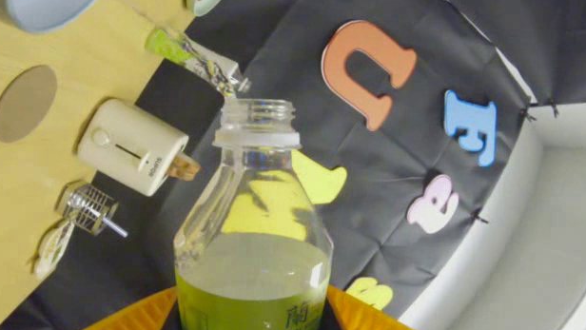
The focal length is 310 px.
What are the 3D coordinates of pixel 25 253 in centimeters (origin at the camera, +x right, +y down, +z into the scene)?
(-56.2, 22.3, 43.6)

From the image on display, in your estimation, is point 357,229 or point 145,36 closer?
point 145,36

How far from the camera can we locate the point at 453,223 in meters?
1.13

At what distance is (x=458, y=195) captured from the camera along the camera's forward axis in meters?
1.10

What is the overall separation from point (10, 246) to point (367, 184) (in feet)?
3.14

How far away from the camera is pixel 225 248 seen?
9.6 centimetres

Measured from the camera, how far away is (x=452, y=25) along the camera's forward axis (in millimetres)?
867

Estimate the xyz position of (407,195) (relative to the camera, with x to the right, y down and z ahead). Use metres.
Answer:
(0.400, 0.119, 1.010)

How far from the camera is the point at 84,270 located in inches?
28.33

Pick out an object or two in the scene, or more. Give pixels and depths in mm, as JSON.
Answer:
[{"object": "round brown coaster", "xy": [25, 104], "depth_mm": 266}]

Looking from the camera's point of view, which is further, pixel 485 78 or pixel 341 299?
pixel 485 78

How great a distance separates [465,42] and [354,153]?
0.66 meters

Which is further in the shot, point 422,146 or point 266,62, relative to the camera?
point 422,146

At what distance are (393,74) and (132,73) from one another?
2.348 feet

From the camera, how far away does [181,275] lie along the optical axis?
98mm

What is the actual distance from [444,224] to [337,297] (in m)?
1.18

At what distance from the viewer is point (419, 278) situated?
117.1cm

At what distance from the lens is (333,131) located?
0.85 meters
